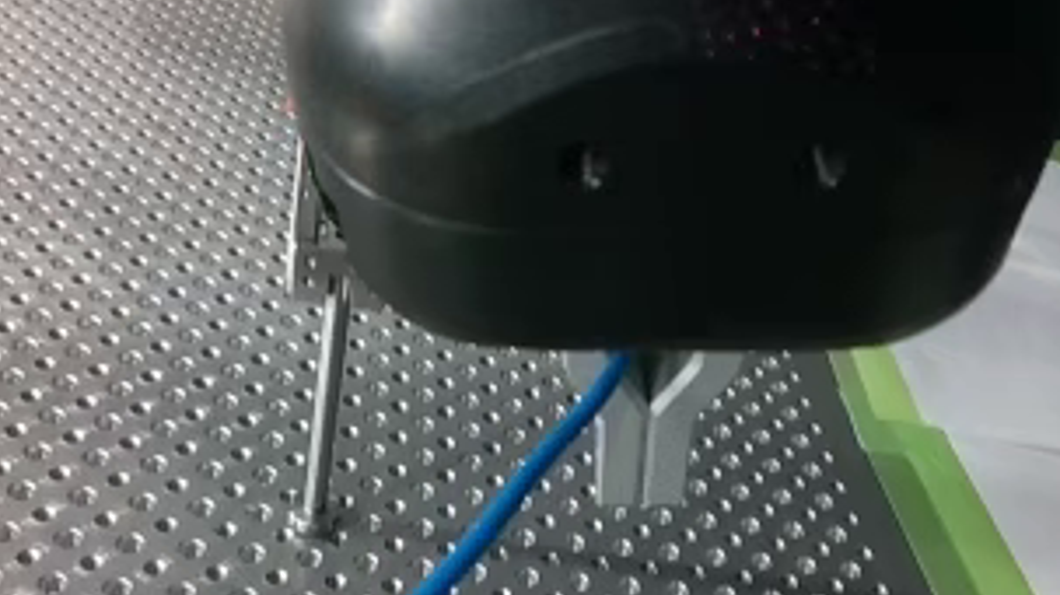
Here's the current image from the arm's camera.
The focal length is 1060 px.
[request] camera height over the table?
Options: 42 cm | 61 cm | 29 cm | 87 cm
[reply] 29 cm
